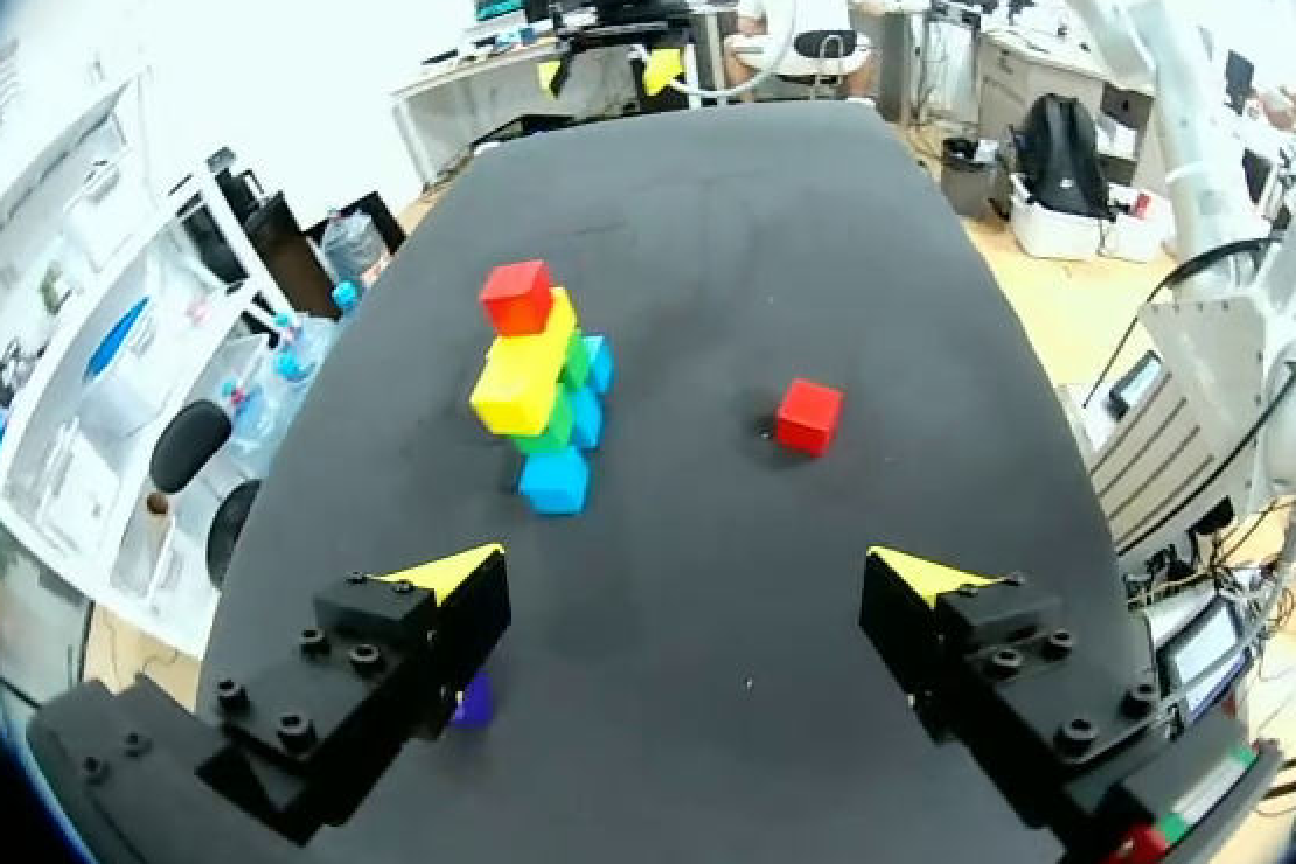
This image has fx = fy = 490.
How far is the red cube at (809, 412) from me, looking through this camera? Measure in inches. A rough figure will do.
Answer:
About 11 inches from the camera.
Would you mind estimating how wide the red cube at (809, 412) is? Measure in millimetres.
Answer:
About 33 millimetres across.
